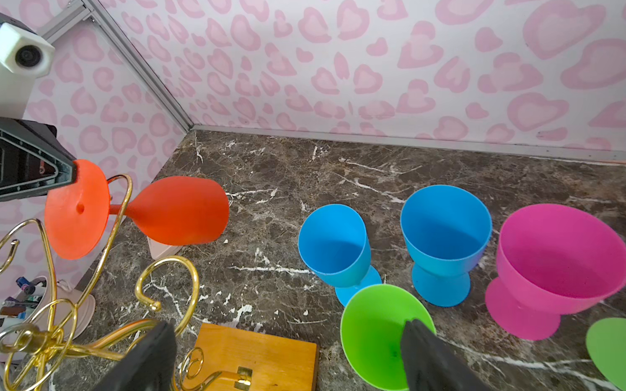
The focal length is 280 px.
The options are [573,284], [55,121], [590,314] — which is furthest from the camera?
[55,121]

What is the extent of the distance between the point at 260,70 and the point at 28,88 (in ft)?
1.481

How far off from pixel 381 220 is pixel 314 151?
22.8cm

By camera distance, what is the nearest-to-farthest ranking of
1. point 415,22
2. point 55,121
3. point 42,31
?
point 415,22, point 42,31, point 55,121

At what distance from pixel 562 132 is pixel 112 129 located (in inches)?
39.27

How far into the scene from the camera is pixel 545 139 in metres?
0.510

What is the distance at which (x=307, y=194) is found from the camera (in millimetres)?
596

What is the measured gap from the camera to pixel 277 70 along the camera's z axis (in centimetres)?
59.8

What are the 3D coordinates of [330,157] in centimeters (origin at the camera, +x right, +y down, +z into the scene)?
(3.5, -8.0, 62.8)

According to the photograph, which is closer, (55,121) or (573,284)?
(573,284)

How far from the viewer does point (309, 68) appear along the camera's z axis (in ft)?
1.851

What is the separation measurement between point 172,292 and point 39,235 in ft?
1.314

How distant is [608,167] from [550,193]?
0.085 metres

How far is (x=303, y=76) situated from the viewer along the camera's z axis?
1.925 feet

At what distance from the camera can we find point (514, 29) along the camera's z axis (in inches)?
15.53

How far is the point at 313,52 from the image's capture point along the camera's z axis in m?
0.532

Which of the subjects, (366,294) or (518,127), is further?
(518,127)

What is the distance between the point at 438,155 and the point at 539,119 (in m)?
0.152

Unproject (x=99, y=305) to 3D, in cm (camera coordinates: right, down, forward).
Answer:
(-48.6, 23.3, 60.5)

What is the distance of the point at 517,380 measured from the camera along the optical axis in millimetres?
363

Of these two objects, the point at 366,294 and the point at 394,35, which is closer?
the point at 366,294

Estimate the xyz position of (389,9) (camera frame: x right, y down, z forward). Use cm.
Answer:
(11.4, -26.6, 42.4)

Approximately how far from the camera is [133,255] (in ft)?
2.143
